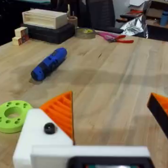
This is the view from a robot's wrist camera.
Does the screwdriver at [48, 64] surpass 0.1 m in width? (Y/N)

N

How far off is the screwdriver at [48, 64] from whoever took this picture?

54.2 cm

